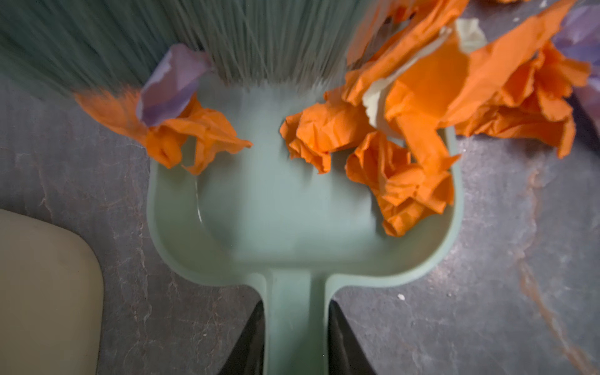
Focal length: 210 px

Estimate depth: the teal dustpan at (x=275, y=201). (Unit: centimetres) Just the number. 12.2
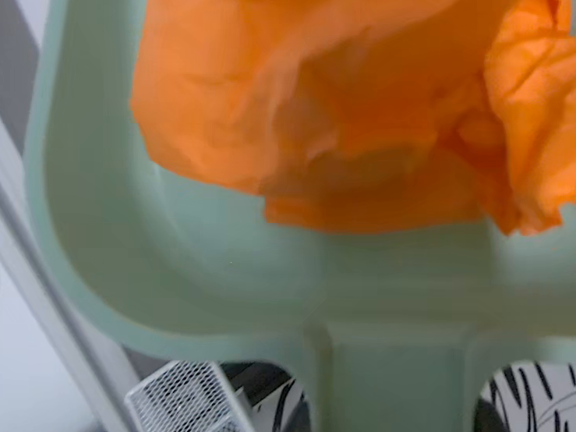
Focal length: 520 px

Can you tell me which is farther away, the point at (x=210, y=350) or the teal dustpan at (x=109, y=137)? teal dustpan at (x=109, y=137)
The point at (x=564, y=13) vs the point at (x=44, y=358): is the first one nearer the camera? Yes
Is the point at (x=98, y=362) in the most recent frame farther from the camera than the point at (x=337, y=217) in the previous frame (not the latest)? Yes
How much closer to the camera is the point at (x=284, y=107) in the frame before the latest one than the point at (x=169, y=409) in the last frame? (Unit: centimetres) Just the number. 27.2
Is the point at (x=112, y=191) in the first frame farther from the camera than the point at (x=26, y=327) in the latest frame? No
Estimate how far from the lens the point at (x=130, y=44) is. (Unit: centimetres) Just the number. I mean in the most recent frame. 13.1
